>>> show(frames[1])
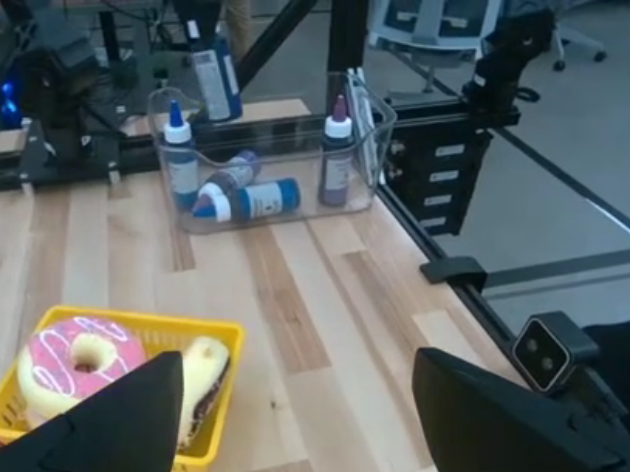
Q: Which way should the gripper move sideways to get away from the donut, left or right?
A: Right.
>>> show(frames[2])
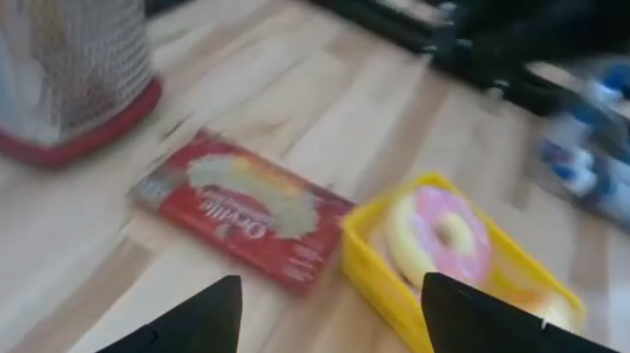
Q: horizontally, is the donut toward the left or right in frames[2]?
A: Right.
